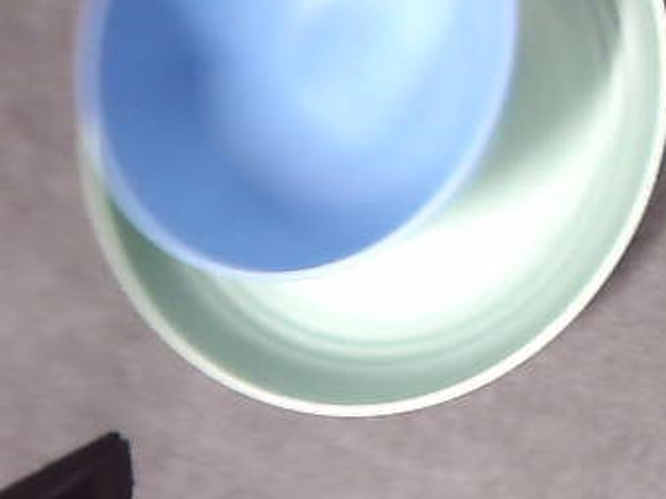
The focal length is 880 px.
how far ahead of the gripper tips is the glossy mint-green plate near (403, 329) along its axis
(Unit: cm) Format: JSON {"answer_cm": 15.8}
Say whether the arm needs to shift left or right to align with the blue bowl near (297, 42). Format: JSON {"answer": "left"}
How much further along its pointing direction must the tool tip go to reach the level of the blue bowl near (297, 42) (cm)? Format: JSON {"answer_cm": 21.5}
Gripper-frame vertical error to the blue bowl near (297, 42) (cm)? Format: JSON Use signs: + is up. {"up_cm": 2.6}
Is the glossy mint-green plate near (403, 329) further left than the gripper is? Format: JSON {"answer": true}
